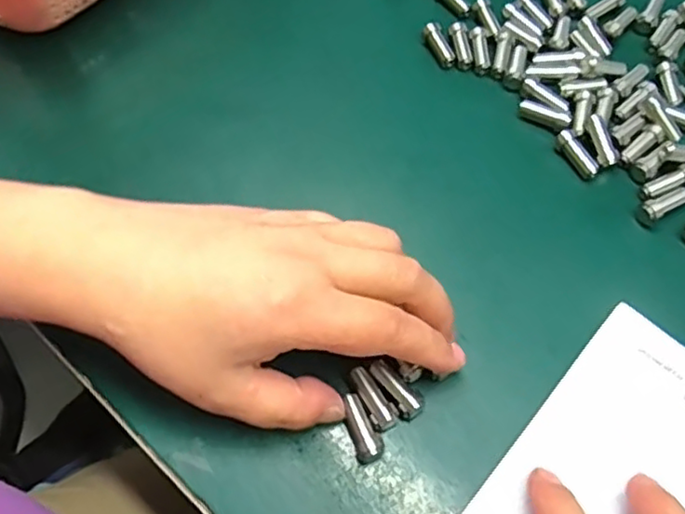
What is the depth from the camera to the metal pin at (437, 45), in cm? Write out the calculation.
Edges: (426, 24), (450, 68)
True size across the line of sight ≈ 2.8 cm
Size in the image = √((450 - 426)² + (68 - 24)²) = 50 px
Focal length ≈ 650 px
Distance from the camera = focal length · true size / size in the image = 650 · 2.8 / 50 = 36.4 cm
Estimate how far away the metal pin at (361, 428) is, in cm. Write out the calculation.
Edges: (348, 392), (371, 463)
True size across the line of sight ≈ 3.0 cm
Size in the image = √((371 - 348)² + (463 - 392)²) = 75 px
Distance from the camera = focal length · true size / size in the image = 650 · 3.0 / 75 = 26.0 cm
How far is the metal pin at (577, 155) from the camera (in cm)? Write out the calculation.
Edges: (558, 133), (594, 177)
True size across the line of sight ≈ 2.9 cm
Size in the image = √((594 - 558)² + (177 - 133)²) = 57 px
Distance from the camera = focal length · true size / size in the image = 650 · 2.9 / 57 = 33.1 cm
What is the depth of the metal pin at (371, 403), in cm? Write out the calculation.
Edges: (356, 367), (389, 429)
True size across the line of sight ≈ 2.9 cm
Size in the image = √((389 - 356)² + (429 - 367)²) = 70 px
Distance from the camera = focal length · true size / size in the image = 650 · 2.9 / 70 = 26.9 cm
